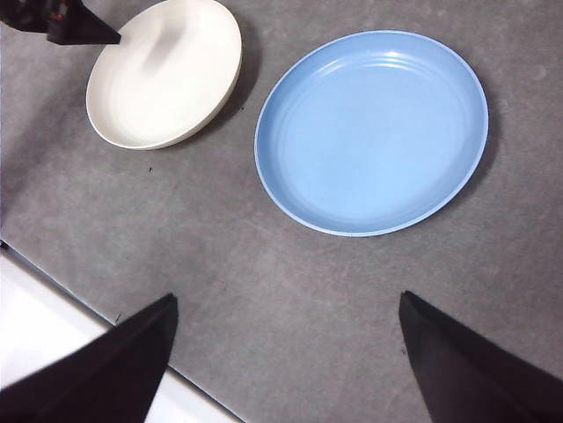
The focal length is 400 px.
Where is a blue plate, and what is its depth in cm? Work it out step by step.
Position in the image: (374, 132)
Endpoints: (259, 174), (483, 92)
Apparent span = √((483 - 259)² + (174 - 92)²) = 239 px
True span ≈ 19.8 cm
Distance = focal length × true span / apparent span = 400 × 19.8 / 239 = 33.1 cm
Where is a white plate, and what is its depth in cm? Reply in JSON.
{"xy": [168, 74], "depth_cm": 46.5}
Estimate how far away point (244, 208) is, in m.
0.39
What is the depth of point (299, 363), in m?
0.32
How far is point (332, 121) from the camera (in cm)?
37.9
